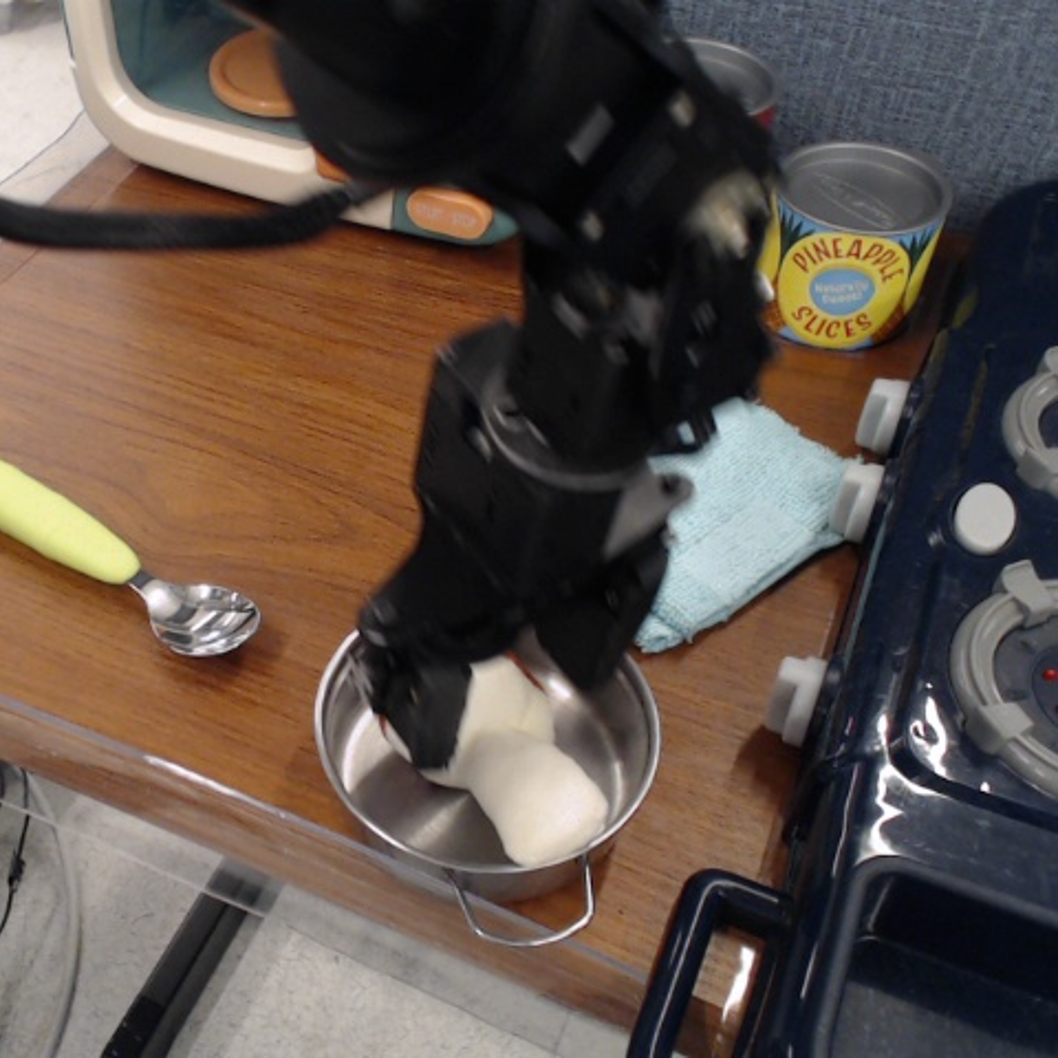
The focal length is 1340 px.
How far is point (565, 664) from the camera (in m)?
0.389
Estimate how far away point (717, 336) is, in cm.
26.6
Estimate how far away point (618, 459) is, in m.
0.290
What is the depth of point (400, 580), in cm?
32.0
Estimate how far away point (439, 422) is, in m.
0.322
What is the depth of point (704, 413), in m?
0.283
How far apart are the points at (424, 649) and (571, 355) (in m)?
0.086
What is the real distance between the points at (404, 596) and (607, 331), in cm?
8.5
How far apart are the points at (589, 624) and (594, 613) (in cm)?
0.5
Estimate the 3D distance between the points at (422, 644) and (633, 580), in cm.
6.6
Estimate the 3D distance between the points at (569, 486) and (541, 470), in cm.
0.7
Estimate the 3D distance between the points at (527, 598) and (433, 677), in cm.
3.0
